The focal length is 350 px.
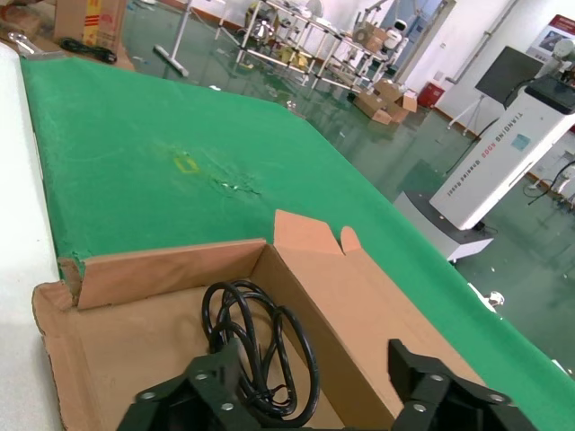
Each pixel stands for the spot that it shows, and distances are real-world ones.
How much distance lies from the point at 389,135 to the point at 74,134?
4.311 meters

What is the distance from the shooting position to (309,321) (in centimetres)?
33.3

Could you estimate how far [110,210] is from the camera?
1.223 ft

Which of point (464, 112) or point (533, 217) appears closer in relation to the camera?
point (533, 217)

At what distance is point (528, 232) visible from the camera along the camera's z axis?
12.246 feet

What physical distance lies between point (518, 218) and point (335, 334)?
4440mm

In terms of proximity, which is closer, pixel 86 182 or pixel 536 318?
pixel 86 182

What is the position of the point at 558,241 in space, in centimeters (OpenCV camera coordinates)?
(302.7, 27.5, 391.8)

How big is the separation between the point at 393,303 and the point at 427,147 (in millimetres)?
4649

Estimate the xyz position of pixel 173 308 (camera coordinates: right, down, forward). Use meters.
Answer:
(-0.104, 0.081, 0.315)

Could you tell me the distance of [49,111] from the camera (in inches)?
17.68

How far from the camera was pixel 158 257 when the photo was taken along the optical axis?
11.22 inches

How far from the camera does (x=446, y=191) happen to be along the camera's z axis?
224.3cm

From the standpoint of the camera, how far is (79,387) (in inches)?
8.63

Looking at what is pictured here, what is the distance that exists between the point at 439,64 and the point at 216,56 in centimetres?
409.8

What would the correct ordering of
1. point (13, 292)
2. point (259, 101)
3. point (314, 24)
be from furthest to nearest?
1. point (314, 24)
2. point (259, 101)
3. point (13, 292)

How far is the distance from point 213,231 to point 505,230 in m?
3.783

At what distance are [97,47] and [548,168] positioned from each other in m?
5.822

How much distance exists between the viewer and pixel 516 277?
9.060 feet

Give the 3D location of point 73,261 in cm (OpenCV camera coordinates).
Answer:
(-15.7, 3.2, 25.3)

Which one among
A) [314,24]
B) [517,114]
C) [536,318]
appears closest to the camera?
[517,114]

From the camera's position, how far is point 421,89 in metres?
6.194

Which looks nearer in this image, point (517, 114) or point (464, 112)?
point (517, 114)
